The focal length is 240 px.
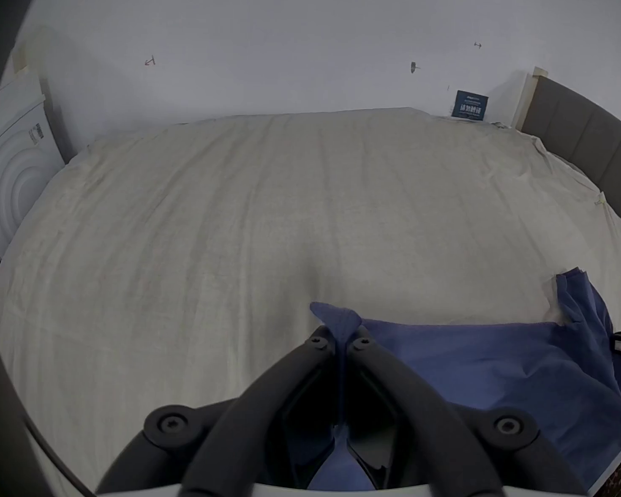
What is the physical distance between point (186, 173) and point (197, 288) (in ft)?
1.013

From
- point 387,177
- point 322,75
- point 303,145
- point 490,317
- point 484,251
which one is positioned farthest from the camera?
point 322,75

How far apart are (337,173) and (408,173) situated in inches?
5.99

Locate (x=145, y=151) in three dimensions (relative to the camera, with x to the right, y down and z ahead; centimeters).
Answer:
(-50.4, -26.7, 57.3)

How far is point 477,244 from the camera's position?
32.6 cm

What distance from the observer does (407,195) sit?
1.336 feet

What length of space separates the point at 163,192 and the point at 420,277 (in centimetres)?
49.6

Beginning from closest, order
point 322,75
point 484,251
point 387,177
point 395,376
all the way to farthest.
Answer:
1. point 395,376
2. point 484,251
3. point 387,177
4. point 322,75

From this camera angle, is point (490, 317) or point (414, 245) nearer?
point (490, 317)

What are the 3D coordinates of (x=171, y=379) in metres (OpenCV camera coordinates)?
(-0.160, 0.150, 0.221)

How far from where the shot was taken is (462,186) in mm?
422

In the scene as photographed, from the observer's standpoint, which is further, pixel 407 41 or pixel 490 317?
pixel 407 41

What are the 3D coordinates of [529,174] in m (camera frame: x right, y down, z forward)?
(0.609, -0.194, 0.453)

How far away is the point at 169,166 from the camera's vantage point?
503mm

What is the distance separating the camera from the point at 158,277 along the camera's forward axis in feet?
0.999

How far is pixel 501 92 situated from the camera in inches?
25.91

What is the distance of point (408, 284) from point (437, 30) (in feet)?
2.938

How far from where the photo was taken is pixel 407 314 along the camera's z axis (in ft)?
0.876

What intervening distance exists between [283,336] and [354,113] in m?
0.729

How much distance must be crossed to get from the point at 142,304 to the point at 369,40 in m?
0.925

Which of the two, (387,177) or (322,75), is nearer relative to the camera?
(387,177)

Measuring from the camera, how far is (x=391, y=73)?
0.664 m

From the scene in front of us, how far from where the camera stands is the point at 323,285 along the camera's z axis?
11.66 inches
